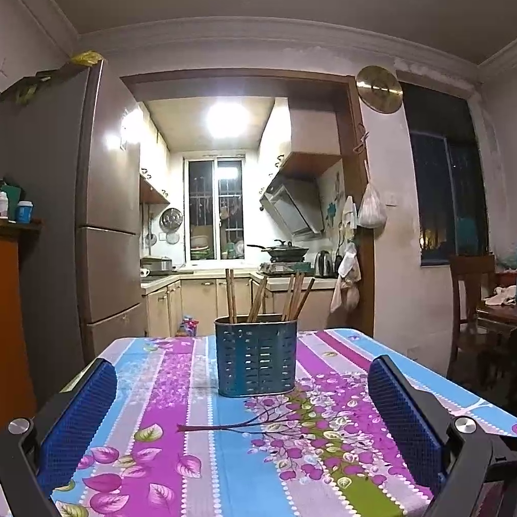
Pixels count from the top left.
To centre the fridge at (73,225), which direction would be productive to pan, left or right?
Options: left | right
left
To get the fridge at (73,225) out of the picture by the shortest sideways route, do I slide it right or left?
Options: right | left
left
